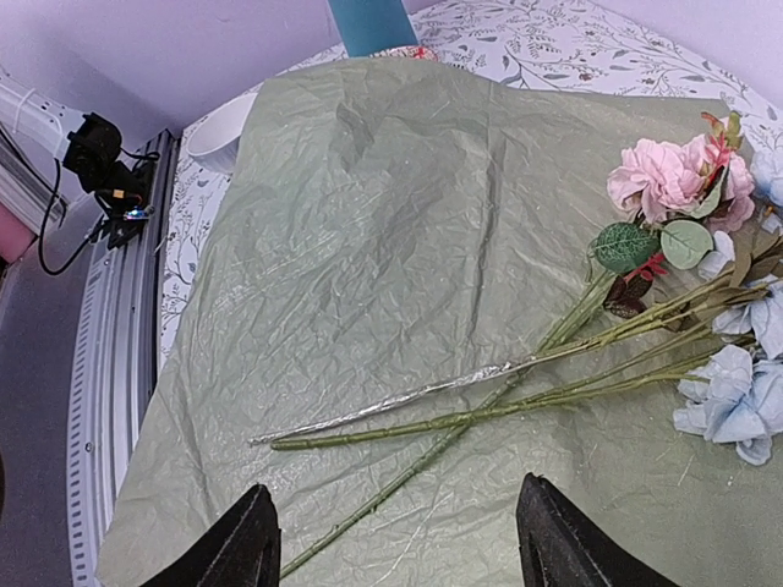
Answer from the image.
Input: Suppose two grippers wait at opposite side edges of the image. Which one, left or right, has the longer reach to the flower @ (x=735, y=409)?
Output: left
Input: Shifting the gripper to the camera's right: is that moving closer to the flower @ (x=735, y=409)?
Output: yes
